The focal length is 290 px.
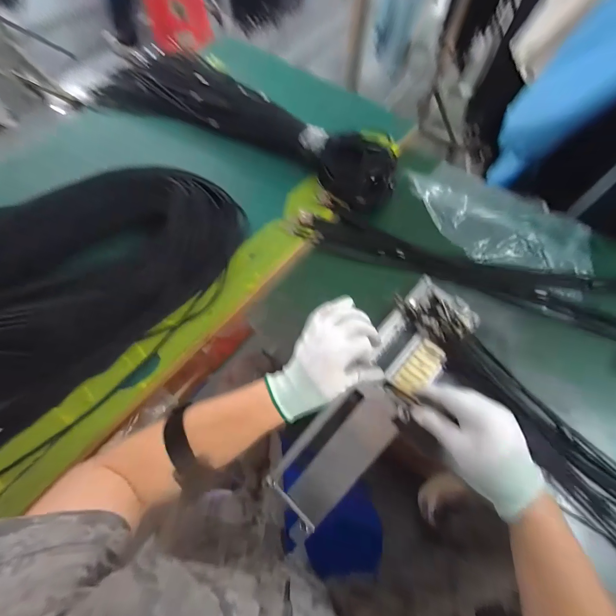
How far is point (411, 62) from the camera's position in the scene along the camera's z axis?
196.1 centimetres

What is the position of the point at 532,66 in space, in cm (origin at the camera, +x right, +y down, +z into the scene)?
(59.4, -63.9, 77.6)

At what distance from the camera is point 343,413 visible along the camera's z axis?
0.399 meters

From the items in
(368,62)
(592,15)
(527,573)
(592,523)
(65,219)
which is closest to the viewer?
(527,573)

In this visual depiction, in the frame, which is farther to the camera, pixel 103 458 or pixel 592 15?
pixel 592 15

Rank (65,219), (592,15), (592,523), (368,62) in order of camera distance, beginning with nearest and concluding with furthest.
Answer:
(592,523)
(65,219)
(592,15)
(368,62)

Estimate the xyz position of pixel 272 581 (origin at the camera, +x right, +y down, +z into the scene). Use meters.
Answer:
(-0.036, 0.272, 0.292)

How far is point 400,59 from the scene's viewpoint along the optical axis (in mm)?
1405

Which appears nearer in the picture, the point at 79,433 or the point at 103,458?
the point at 103,458

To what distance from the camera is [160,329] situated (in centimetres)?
41.8

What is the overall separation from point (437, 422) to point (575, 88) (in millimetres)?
770

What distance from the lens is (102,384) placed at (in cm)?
38.6

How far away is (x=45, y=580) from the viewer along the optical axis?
169 millimetres

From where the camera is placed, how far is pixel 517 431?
0.298 metres

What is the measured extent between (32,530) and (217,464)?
0.501ft

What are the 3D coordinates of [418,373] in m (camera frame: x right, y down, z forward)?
(0.153, 0.090, 0.404)

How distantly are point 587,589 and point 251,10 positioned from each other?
2.502 meters

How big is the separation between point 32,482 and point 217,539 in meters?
0.237

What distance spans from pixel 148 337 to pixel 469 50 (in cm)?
212.4

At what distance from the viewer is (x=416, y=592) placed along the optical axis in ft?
1.183

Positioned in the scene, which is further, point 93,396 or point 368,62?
point 368,62

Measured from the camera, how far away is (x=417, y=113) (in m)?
1.694

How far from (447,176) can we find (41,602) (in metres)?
0.744
